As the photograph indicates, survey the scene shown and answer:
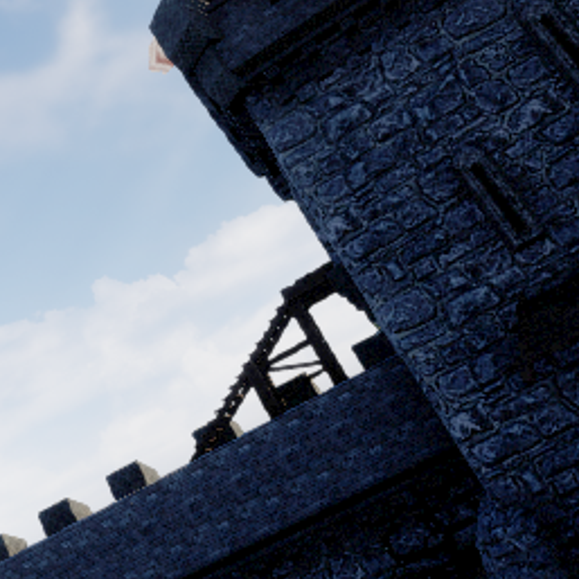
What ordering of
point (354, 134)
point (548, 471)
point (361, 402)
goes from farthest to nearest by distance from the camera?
point (361, 402) > point (354, 134) > point (548, 471)

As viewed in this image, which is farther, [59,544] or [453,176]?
[59,544]

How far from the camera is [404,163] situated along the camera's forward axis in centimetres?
1712

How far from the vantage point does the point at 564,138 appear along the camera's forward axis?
659 inches

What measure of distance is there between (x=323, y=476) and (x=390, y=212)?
717 cm

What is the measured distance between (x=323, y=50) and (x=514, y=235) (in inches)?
238

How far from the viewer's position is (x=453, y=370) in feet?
54.0

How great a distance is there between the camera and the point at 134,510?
2011 centimetres

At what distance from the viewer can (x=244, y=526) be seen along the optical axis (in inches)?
775

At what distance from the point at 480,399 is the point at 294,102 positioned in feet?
25.7

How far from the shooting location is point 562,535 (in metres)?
15.7

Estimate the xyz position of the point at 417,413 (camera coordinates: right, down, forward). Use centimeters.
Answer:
(298, 307, 1947)

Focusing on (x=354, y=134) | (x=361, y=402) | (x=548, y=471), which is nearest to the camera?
(x=548, y=471)

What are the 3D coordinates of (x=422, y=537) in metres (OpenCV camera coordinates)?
(3.07, 6.18, 19.58)

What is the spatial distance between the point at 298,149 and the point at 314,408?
270 inches

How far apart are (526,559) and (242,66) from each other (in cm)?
1205

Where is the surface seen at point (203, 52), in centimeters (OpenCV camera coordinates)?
(-218, -587, 1765)

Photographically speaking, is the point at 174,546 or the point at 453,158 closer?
the point at 453,158

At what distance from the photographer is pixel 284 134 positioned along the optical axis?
57.7 feet

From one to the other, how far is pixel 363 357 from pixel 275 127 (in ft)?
29.9

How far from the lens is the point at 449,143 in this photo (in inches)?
671

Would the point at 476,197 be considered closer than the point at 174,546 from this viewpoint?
Yes

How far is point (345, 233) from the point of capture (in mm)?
17126
